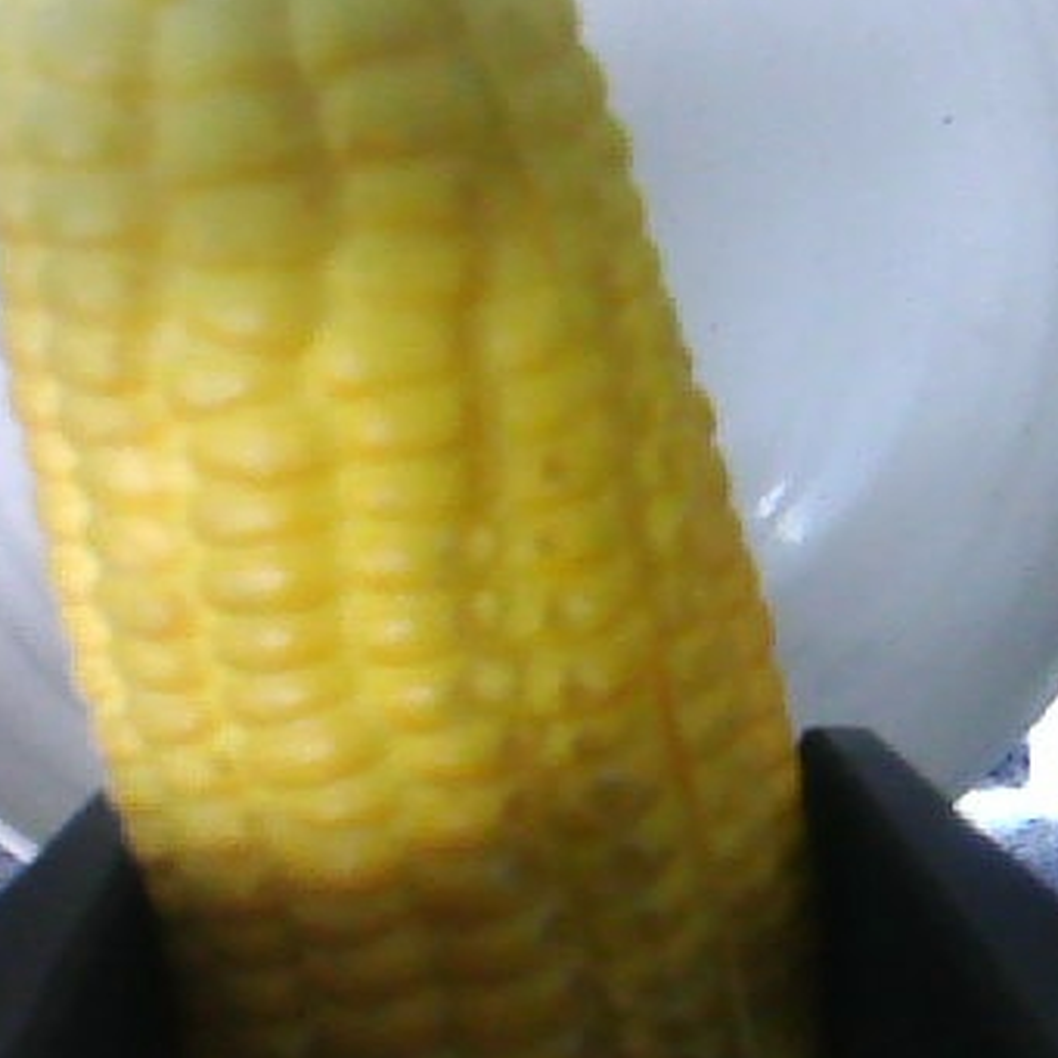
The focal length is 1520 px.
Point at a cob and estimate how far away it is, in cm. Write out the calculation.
Pixel: (404, 581)
Edge pixels: (63, 605), (710, 444)
Size in the image = √((710 - 63)² + (605 - 444)²) = 667 px
Actual size ≈ 4.2 cm
Depth = focal length · actual size / size in the image = 1520 · 4.2 / 667 = 9.6 cm
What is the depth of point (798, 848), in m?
0.106
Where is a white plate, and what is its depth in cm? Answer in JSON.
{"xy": [895, 10], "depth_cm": 20.6}
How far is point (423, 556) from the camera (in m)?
0.087
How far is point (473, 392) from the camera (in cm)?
8.7
